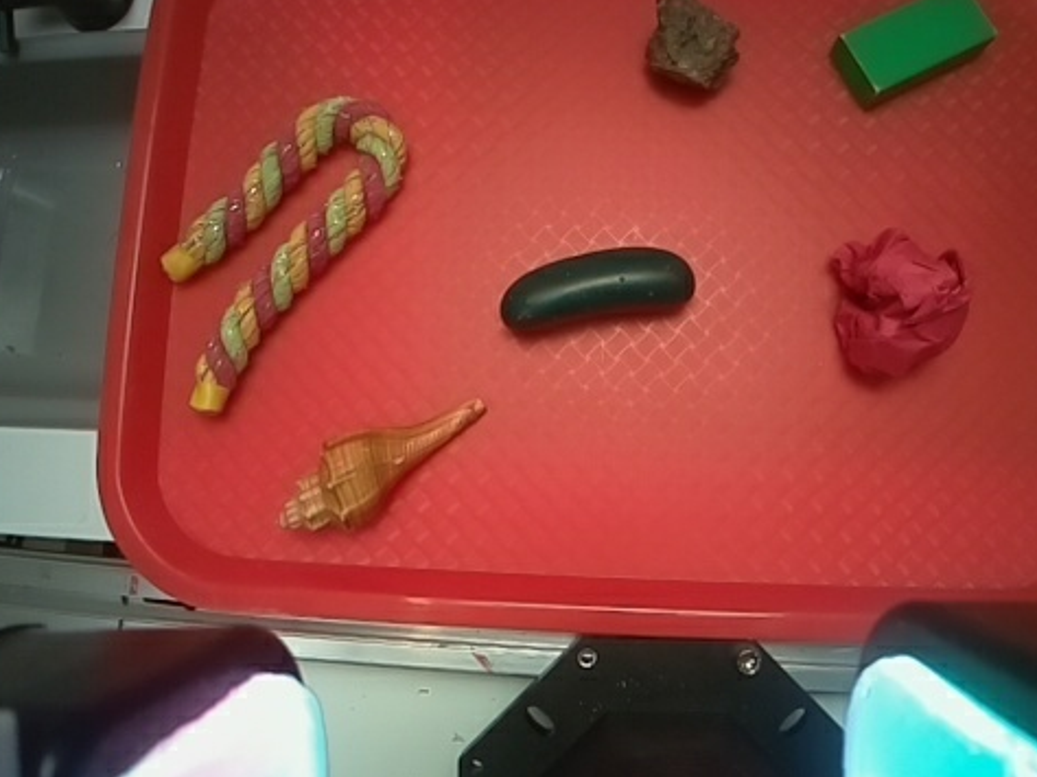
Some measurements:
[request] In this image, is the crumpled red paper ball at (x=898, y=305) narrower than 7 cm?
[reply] yes
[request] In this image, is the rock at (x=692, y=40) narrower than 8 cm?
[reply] yes
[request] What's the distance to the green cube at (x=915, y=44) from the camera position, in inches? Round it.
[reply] 11 in
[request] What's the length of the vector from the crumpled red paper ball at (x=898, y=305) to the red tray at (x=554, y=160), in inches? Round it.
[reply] 6 in
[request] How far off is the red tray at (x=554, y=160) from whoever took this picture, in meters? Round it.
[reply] 0.30 m
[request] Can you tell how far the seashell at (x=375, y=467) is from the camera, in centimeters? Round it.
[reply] 27 cm
